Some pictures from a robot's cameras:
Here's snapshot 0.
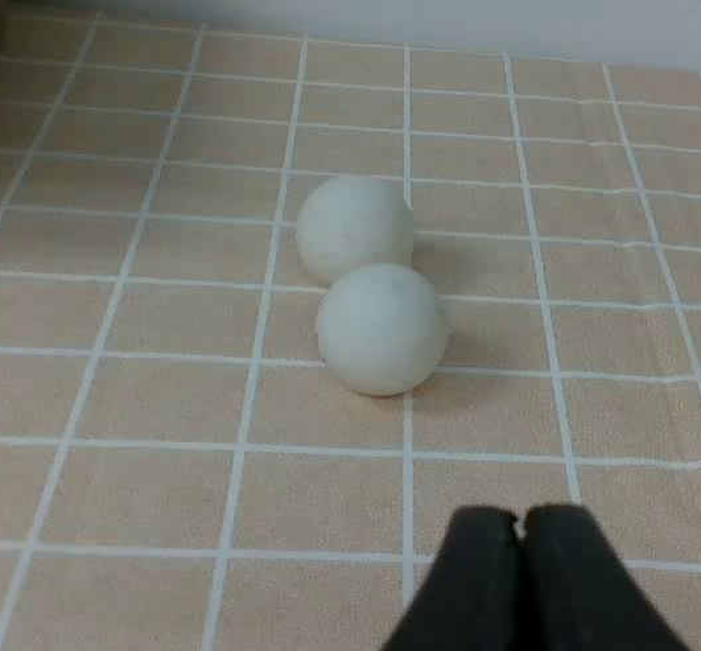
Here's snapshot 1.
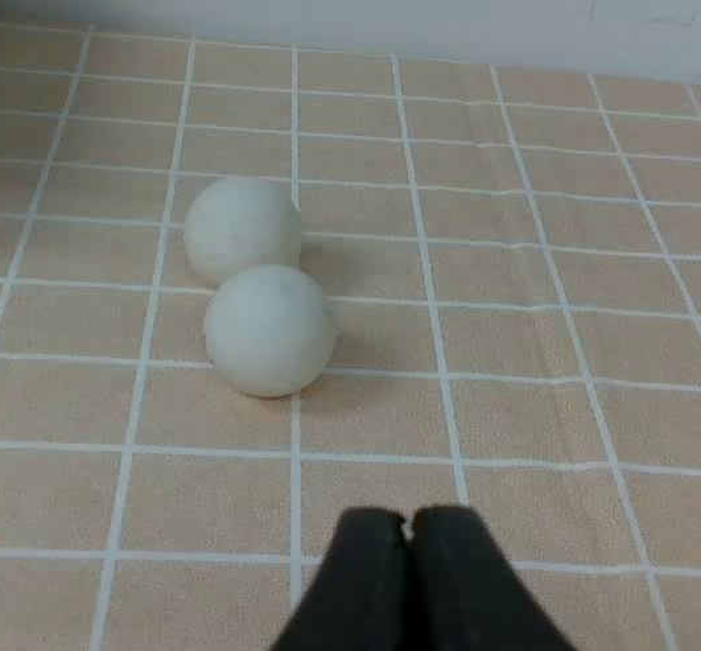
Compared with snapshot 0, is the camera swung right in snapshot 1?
yes
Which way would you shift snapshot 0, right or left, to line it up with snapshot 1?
left
